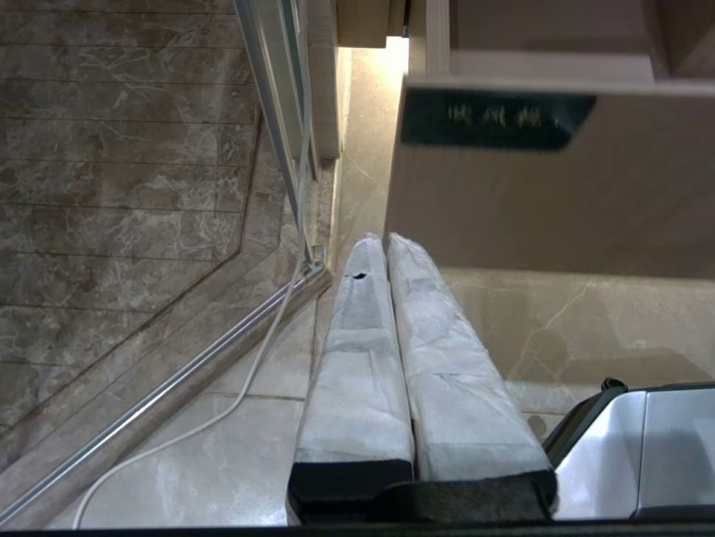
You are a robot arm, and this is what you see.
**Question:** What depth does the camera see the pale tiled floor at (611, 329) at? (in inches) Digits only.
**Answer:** 25.7

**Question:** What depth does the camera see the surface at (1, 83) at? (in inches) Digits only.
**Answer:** 30.6

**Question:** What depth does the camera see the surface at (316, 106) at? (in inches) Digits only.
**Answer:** 23.2

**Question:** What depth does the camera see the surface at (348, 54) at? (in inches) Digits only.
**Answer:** 24.6

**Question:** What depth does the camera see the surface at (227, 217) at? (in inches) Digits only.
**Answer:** 27.1

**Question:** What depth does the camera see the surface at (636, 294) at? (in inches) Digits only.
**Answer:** 26.4

